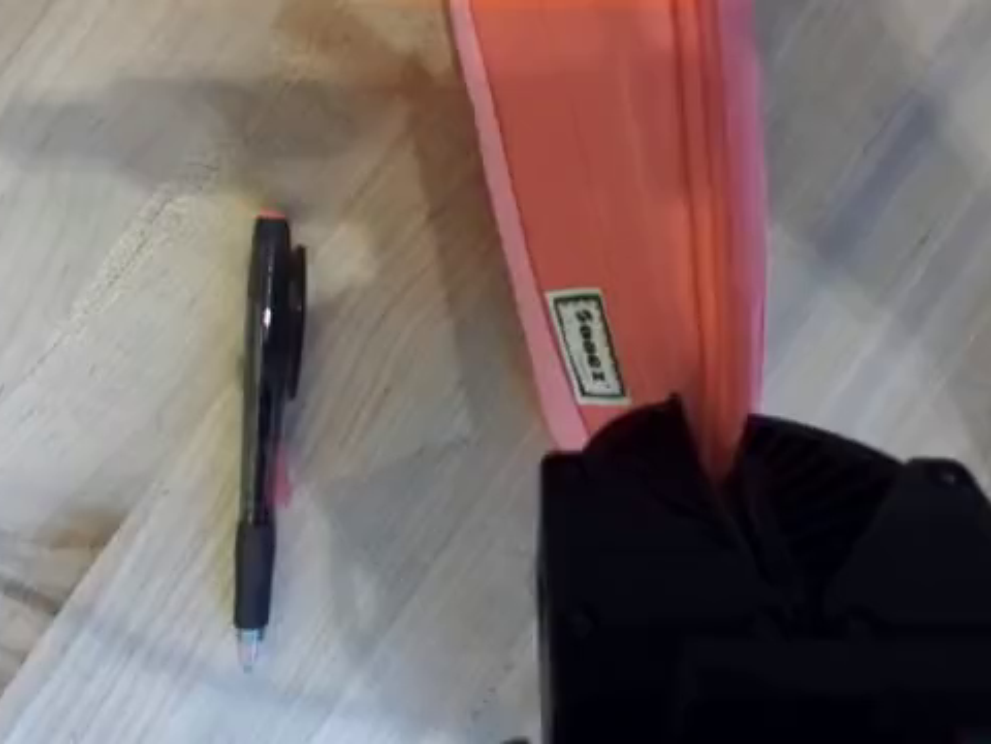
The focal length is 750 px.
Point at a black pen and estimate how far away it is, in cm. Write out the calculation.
Pixel: (269, 439)
Edges: (259, 642), (280, 217)
Size in the image = √((280 − 259)² + (642 − 217)²) = 426 px
Real size ≈ 13.3 cm
Distance from the camera = focal length × real size / size in the image = 750 × 13.3 / 426 = 23.4 cm
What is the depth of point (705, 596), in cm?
11.2
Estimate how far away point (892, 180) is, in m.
0.291
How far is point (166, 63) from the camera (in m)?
0.215
